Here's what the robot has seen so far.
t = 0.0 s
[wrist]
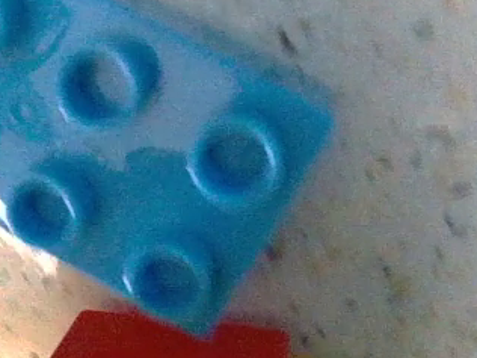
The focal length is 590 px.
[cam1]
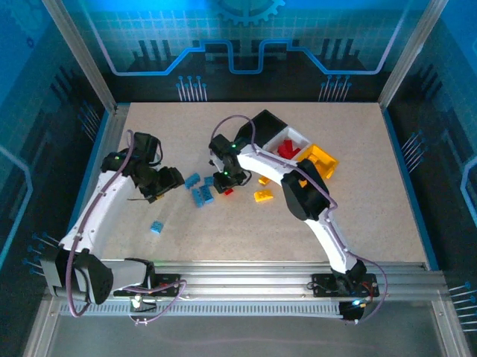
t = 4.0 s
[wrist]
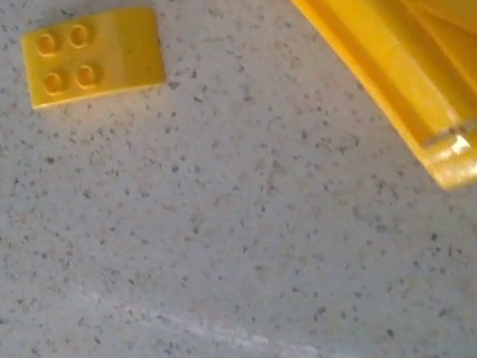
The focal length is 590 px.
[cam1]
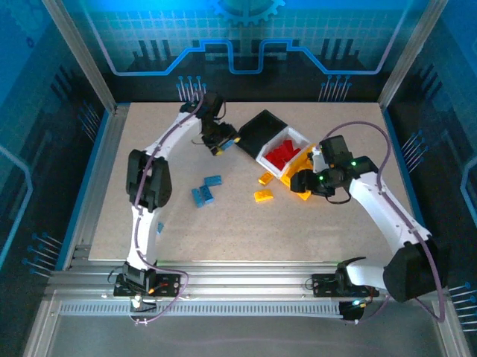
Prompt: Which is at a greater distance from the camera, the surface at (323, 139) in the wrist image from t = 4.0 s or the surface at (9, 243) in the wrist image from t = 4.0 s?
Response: surface at (9, 243) in the wrist image from t = 4.0 s

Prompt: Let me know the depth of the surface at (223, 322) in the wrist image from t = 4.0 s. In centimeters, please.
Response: 25.1

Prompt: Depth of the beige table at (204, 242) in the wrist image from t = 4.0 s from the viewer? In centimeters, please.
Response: 24.9

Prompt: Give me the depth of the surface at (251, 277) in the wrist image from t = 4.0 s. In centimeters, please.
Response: 24.5

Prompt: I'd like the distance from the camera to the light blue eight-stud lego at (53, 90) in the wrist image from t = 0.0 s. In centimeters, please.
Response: 6.4

